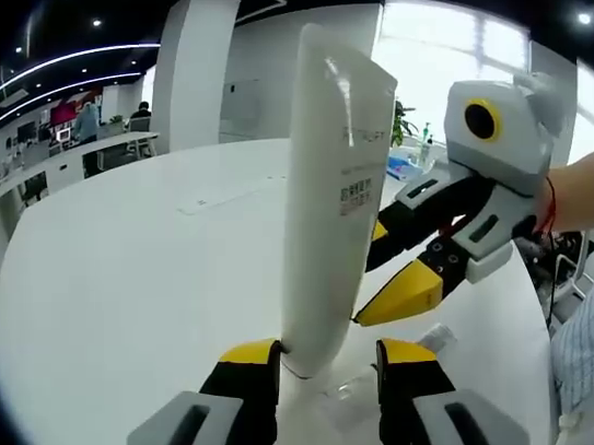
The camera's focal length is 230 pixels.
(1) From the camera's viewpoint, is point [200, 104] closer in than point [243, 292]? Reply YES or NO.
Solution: NO
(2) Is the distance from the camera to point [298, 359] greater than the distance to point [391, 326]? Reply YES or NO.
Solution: NO
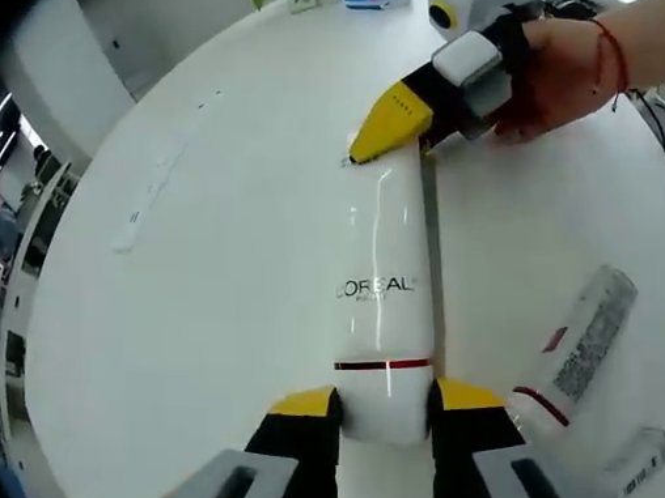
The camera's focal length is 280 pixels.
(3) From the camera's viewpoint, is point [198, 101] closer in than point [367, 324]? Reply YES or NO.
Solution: NO
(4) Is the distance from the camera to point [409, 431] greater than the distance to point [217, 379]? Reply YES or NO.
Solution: NO
